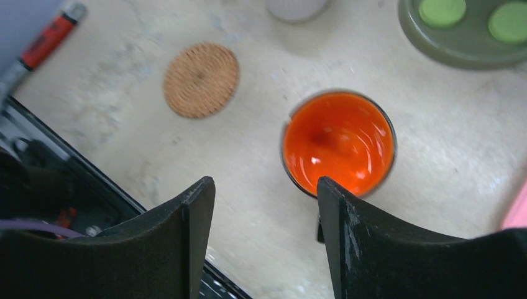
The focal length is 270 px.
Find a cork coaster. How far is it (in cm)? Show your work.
Pixel: (202, 76)
Edge pixels: (182, 116), (218, 45)
Apparent size = √((218 − 182)² + (116 − 45)²) = 80 px
True size ≈ 10.7 cm
Depth = focal length × true size ÷ apparent size = 270 × 10.7 ÷ 80 = 36.1 cm
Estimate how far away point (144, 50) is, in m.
0.39
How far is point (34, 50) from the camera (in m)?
0.42
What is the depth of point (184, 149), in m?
0.34
